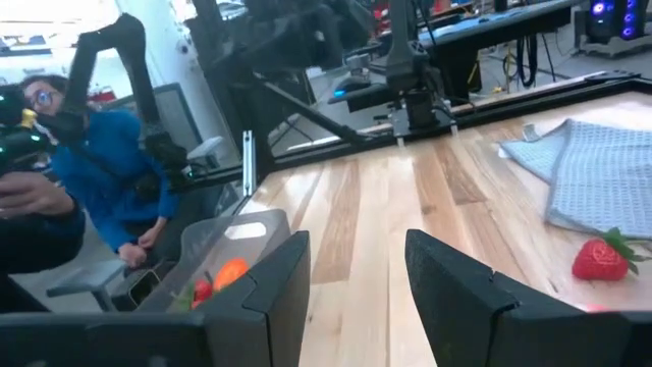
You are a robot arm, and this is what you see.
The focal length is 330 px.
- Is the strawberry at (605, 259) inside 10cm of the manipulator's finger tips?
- no
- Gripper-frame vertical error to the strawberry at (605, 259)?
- 8.6cm down
